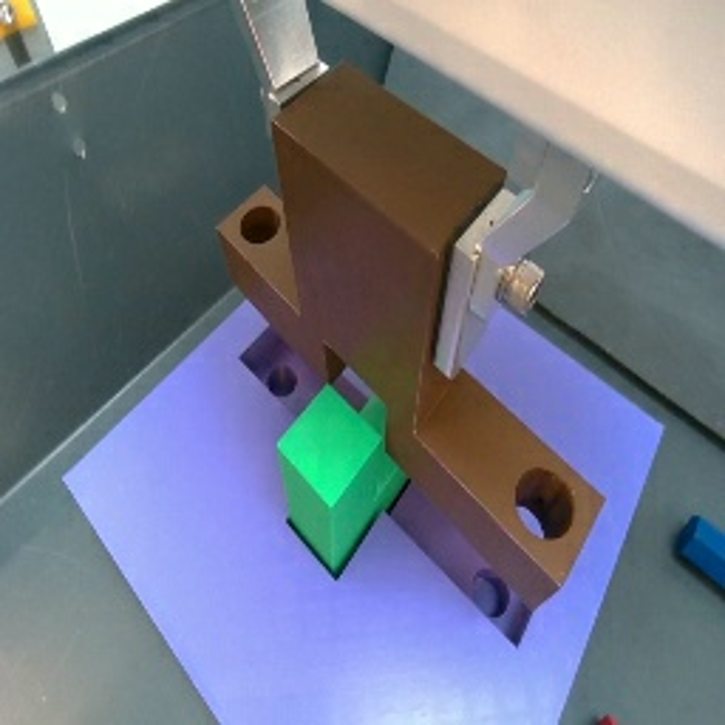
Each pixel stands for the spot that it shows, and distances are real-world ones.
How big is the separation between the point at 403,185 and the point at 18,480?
291mm

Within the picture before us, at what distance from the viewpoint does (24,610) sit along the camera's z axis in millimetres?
241

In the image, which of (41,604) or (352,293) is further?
(41,604)

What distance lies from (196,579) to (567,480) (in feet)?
0.53

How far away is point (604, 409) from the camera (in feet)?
0.82

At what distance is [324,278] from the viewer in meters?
0.15

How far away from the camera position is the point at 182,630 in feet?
0.63

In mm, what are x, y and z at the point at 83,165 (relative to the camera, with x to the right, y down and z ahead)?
(-160, -87, 258)

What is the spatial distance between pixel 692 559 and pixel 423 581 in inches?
6.89

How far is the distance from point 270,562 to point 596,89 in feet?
0.62

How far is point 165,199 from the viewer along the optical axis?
11.82 inches

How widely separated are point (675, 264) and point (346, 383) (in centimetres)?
24.1

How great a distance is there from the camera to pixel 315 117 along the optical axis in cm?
12.5

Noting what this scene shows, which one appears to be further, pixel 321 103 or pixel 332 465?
pixel 332 465

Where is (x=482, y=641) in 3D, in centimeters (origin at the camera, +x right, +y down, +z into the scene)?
(5.6, 9.2, 19.3)

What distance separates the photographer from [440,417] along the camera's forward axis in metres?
0.16

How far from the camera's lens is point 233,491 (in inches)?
8.71

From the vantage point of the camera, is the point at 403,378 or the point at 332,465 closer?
the point at 403,378

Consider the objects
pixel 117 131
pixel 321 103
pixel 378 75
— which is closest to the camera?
pixel 321 103

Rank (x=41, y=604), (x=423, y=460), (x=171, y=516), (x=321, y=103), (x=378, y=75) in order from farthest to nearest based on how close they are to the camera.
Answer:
(x=378, y=75), (x=41, y=604), (x=171, y=516), (x=423, y=460), (x=321, y=103)

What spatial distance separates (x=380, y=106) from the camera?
126 millimetres

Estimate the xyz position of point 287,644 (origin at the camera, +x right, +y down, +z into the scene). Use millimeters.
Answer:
(-29, 92, 190)
